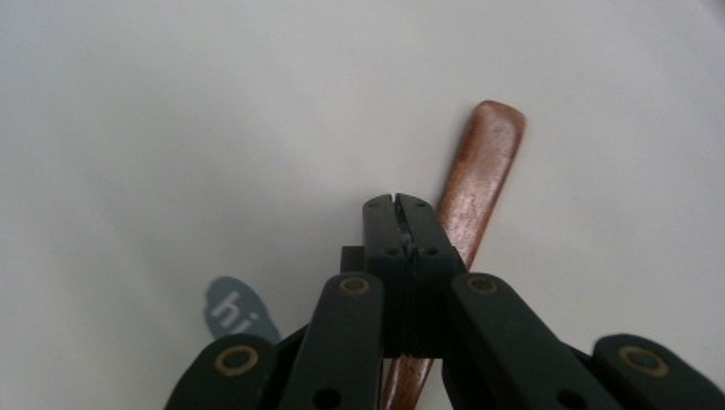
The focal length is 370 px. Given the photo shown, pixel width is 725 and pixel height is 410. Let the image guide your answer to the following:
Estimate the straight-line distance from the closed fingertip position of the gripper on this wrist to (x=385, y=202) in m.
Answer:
0.008

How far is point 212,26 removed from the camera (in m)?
0.121

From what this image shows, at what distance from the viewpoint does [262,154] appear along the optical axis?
0.386 feet

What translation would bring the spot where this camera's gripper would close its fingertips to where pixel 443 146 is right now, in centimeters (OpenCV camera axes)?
(1.7, -2.5, 0.3)

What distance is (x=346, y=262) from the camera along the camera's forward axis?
0.087 metres

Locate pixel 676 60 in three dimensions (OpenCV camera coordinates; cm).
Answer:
(9.6, -4.4, 11.3)

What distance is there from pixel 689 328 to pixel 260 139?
14.1 cm

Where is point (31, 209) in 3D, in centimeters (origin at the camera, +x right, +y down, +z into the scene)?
(-10.8, 0.2, 12.1)

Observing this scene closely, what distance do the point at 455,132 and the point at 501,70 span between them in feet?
0.080

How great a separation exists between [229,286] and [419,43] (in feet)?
0.318

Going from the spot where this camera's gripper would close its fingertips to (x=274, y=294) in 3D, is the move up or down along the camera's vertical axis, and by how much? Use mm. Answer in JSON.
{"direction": "down", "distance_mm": 21}

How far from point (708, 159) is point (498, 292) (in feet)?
0.313

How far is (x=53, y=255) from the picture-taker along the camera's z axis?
120 millimetres

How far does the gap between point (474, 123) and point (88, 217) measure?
127 millimetres

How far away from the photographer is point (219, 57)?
0.396 feet

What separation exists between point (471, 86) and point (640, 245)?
0.070 meters

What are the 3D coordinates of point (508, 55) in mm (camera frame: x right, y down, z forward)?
(46, -47, 116)

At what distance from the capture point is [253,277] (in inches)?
4.54

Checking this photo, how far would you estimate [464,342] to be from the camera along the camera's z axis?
6.6cm

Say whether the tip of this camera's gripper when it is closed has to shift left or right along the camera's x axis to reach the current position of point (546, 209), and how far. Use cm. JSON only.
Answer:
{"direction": "right", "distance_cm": 4.7}

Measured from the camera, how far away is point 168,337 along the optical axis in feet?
0.379

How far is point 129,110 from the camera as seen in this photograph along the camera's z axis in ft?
0.397
